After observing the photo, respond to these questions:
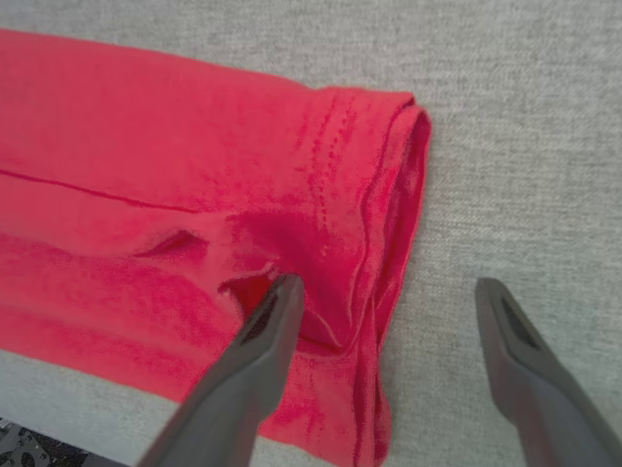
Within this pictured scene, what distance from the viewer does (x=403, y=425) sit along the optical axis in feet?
0.43

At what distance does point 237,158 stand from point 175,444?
3.34 inches

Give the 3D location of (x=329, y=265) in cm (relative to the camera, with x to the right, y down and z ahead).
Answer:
(0.5, 0.9, 11.9)

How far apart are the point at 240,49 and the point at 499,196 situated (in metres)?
0.09

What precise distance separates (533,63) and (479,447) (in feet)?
0.36

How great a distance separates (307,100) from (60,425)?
0.640 feet

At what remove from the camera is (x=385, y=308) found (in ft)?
0.41

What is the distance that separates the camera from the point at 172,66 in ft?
0.47

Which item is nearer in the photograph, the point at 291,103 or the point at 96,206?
the point at 291,103

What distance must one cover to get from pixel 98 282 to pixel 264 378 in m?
0.11

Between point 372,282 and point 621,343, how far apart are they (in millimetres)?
69

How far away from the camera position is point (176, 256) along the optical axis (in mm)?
144

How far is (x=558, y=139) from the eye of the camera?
10.5 cm

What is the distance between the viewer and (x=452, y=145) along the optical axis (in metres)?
0.12

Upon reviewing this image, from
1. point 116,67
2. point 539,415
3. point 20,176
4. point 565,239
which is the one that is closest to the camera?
point 539,415

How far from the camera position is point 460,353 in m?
0.12

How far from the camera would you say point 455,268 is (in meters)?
0.12

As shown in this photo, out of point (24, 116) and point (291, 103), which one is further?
point (24, 116)

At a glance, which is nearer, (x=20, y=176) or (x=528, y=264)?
(x=528, y=264)

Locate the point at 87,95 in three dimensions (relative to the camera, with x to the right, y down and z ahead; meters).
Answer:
(-0.074, -0.046, 0.155)

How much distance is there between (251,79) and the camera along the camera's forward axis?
0.13 m

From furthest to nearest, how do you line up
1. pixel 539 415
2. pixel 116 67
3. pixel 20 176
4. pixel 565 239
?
pixel 20 176
pixel 116 67
pixel 565 239
pixel 539 415

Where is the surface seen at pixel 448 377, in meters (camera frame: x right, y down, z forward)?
(0.041, 0.043, 0.125)
